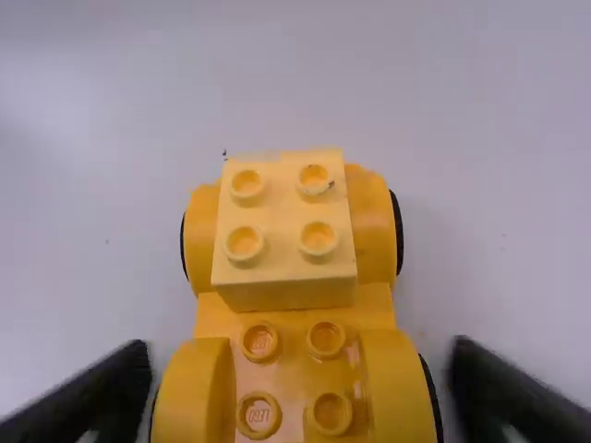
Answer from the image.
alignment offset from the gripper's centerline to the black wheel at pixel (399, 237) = right 3 cm, up 3 cm
